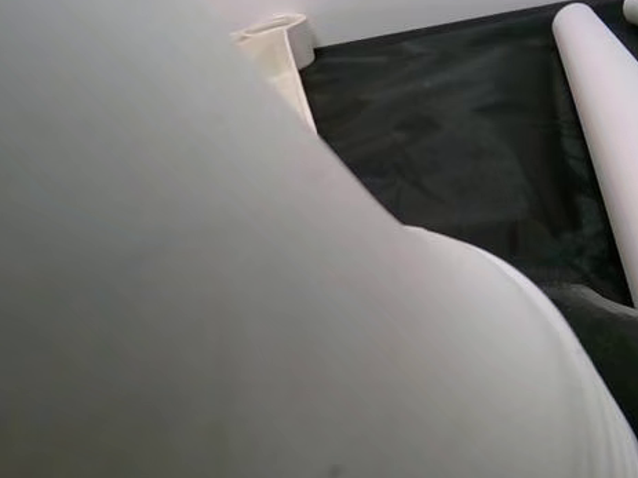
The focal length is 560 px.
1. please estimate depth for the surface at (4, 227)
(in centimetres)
The surface at (4, 227) sits about 4.0 cm away.
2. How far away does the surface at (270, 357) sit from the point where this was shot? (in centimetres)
Its depth is about 5.1 cm.
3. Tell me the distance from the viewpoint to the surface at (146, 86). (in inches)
Looks like 1.7 in.
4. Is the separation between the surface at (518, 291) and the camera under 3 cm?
Nope
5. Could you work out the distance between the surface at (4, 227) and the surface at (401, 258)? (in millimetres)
Around 39 mm.
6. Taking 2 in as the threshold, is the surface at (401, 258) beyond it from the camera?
Yep
